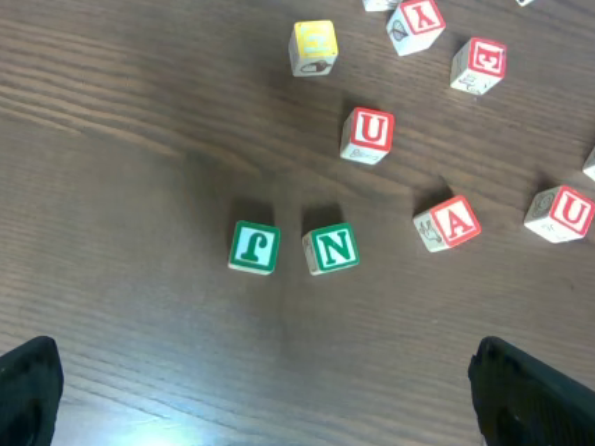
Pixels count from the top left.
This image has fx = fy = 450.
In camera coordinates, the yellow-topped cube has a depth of 0.342m.
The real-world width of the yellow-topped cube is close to 0.036m.
